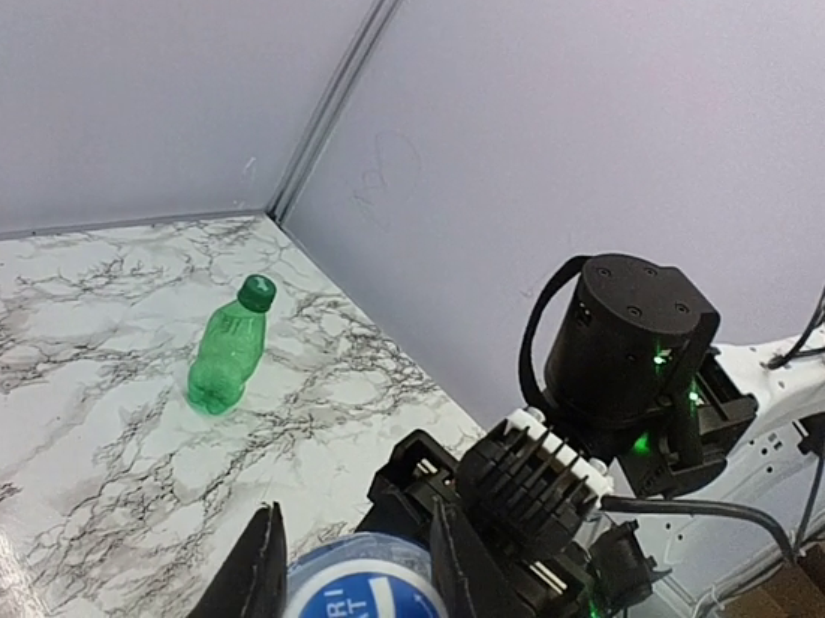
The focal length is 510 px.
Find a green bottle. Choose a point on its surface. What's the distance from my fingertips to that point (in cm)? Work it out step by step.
Where the fingertips would meet: at (360, 531), depth ≈ 9.3 cm
Green bottle: at (234, 337), depth ≈ 44.9 cm
Ahead = object depth - fingertip depth = 44.9 - 9.3 = 35.6 cm
Right of the fingertips ≈ -11.1 cm
Down from the fingertips ≈ 0.9 cm
Distance = √(ahead² + right² + down²) = √(35.6² + (-11.1)² + 0.9²) = 37.3 cm
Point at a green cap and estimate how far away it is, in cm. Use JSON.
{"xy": [258, 292], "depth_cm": 43.0}
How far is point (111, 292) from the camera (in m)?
0.557
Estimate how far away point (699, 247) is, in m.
0.543
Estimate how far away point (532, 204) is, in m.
0.677
